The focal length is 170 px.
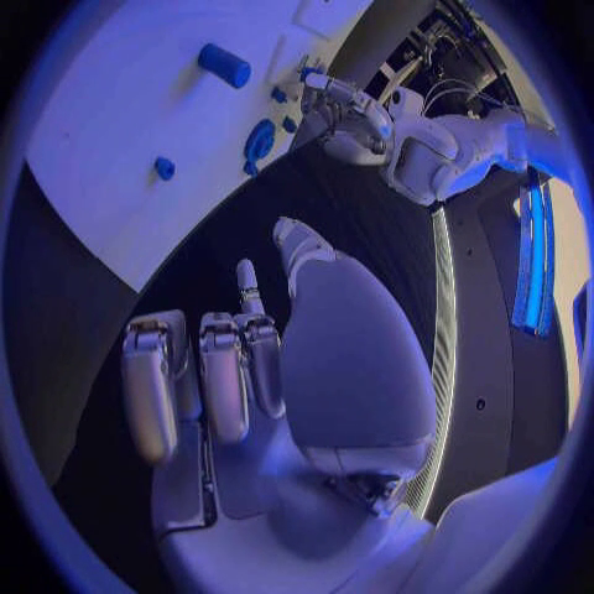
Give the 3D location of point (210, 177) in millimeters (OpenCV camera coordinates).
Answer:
(-109, -126, 184)

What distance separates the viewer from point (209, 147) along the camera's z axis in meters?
0.142

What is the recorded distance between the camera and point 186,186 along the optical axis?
0.151m

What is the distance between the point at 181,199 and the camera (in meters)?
0.158

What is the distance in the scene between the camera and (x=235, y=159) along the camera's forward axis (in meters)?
0.204

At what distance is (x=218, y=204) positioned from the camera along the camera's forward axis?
0.827 ft

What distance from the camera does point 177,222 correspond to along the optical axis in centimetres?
17.8

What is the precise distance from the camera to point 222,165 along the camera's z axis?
186 millimetres

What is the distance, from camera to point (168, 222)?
0.161 meters

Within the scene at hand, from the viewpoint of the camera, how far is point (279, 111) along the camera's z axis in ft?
0.658
